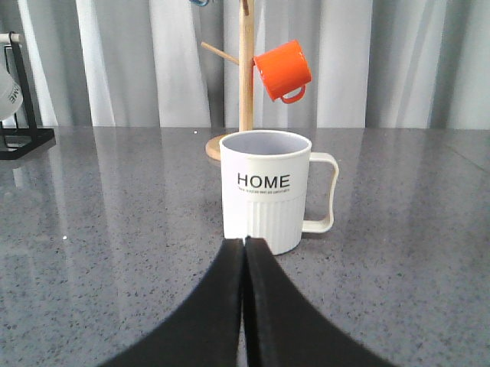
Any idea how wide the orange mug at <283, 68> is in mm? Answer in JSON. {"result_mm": 67}
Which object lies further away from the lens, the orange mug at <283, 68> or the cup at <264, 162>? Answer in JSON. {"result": "orange mug"}
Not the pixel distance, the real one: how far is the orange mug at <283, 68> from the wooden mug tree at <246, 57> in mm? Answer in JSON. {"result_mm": 59}
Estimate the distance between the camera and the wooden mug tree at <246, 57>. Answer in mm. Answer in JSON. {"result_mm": 553}
